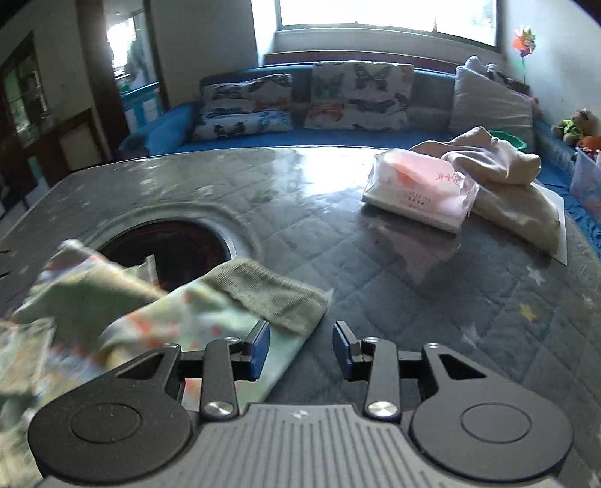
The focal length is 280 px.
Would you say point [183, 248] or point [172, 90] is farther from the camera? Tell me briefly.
Probably point [172, 90].
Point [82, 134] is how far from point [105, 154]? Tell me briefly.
Roughly 1.2 feet.
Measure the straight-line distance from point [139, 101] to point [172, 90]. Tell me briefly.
~4.6 feet
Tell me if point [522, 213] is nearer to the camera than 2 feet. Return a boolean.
True
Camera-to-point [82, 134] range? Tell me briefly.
6.5 feet from the camera.
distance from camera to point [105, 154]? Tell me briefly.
Depth: 7.2 feet.
